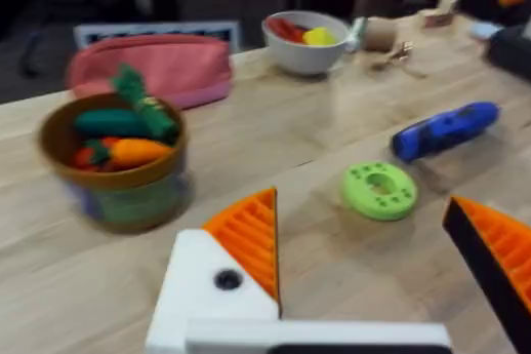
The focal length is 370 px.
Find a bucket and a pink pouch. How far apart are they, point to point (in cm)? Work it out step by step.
Bucket: pixel (130, 199), depth ≈ 35.8 cm
Pink pouch: pixel (180, 62), depth ≈ 54.4 cm
Gap across the image ≈ 19.5 cm
Depth gap = 54.4 - 35.8 = 18.6 cm
Straight-line distance = √(gap across the image² + depth gap²) = √(19.5² + 18.6²) = 26.9 cm
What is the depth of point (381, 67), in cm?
72.6
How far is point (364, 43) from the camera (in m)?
0.77
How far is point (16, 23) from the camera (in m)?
2.68
